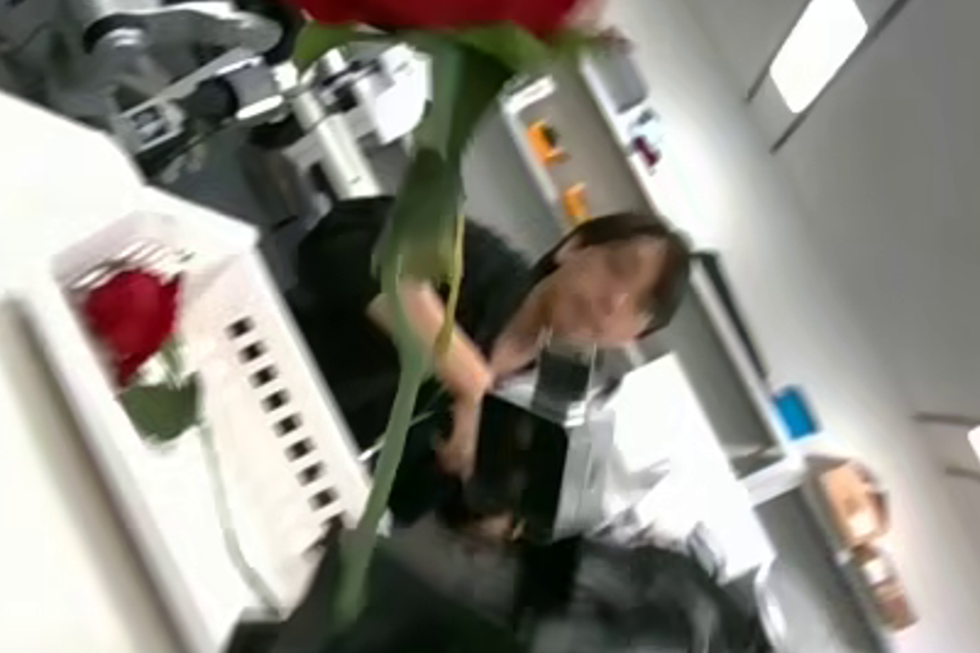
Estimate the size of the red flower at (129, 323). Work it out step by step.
True size ≈ 7.0 cm
Opposite edges: (98, 341), (179, 295)
Apparent size = √((179 - 98)² + (341 - 295)²) = 93 px
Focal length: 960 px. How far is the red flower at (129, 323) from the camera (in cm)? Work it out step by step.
Depth = focal length × true size / apparent size = 960 × 7.0 / 93 = 72.3 cm
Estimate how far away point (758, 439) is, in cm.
555.5
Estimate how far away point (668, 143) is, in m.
5.725
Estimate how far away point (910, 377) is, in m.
5.537
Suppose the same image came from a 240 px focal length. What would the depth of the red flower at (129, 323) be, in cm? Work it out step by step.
Depth = focal length × true size / apparent size = 240 × 7.0 / 93 = 18.1 cm
